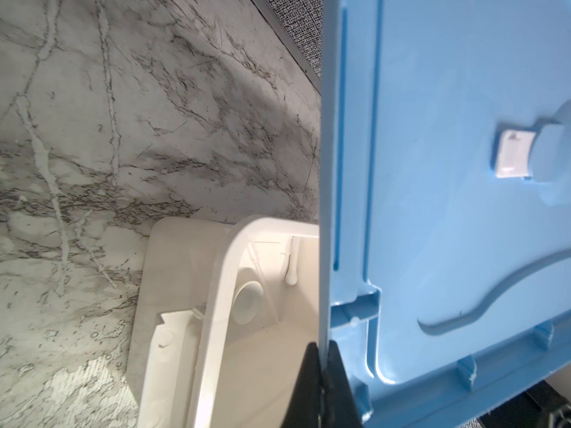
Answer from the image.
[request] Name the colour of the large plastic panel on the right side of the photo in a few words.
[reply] Light blue
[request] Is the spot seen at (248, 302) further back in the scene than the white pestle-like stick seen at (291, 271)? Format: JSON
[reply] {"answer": false}
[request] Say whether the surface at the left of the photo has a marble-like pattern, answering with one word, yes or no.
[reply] Yes
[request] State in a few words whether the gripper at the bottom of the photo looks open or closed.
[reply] Closed or nearly closed
